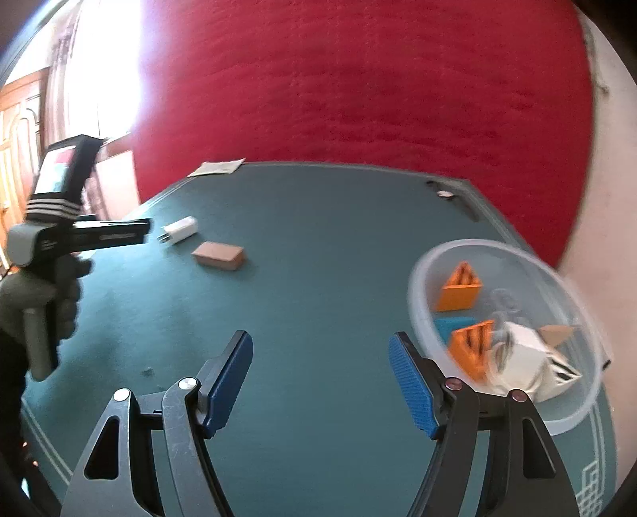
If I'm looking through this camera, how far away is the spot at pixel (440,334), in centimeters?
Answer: Approximately 17.5 cm.
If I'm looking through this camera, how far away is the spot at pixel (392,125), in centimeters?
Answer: Approximately 53.0 cm.
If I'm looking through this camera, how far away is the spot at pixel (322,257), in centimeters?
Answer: Approximately 27.4 cm.
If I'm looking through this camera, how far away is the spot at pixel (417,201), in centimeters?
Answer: Approximately 41.1 cm.
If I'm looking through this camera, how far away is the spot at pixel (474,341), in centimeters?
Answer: Approximately 14.1 cm.
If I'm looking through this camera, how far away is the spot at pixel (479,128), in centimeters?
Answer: Approximately 46.4 cm.
